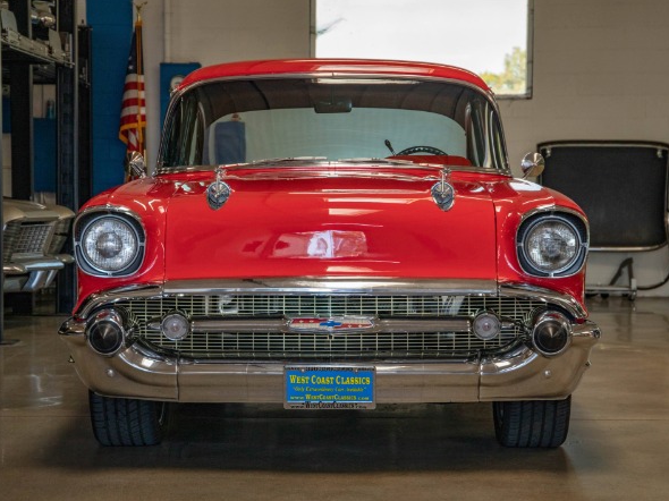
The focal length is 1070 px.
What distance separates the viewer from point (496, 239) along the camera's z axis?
3.53 meters

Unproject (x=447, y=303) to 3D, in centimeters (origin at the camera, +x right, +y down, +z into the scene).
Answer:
(37, 17, 346)

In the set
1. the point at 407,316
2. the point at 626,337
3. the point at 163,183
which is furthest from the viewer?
the point at 626,337

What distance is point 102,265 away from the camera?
11.7ft

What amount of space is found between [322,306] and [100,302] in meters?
0.72

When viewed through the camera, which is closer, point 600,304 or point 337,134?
point 337,134

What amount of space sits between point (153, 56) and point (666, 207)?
5.71 metres

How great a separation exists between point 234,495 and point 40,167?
8.96 m

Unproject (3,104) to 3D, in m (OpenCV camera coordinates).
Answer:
(-3.58, -1.58, 11.53)

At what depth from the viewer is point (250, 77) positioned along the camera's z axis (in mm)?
4534

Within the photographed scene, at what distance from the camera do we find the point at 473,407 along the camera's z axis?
488 centimetres

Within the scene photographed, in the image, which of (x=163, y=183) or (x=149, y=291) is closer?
(x=149, y=291)

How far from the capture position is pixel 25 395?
5234 millimetres

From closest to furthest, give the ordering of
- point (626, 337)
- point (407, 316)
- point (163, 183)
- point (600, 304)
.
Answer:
point (407, 316) → point (163, 183) → point (626, 337) → point (600, 304)

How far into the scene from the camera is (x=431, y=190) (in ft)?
12.1

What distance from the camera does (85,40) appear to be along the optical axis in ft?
34.0

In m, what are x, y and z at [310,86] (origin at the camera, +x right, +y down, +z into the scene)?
(-0.10, -0.69, 4.50)

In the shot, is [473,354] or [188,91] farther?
[188,91]

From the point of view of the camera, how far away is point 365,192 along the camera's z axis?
12.0 feet

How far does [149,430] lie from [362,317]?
105 cm

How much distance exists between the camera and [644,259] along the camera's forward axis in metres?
11.4

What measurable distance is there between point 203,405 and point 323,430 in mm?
803

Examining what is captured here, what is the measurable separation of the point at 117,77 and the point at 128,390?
8.76m
